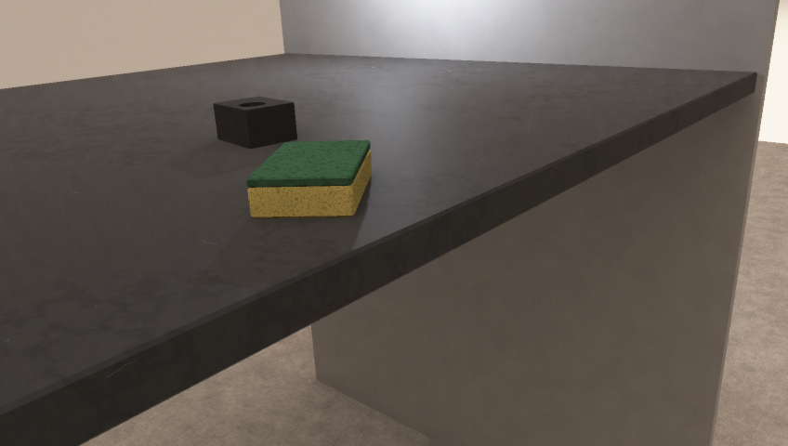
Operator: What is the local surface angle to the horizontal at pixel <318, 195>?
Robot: 90 deg
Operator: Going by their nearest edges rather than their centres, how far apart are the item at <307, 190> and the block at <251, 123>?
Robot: 11 cm
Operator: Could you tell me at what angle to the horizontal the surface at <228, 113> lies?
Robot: 90 deg
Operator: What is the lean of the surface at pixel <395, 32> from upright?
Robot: 0 deg
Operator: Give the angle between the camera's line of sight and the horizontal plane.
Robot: 20 deg
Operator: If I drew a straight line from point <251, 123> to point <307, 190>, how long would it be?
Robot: 22 cm
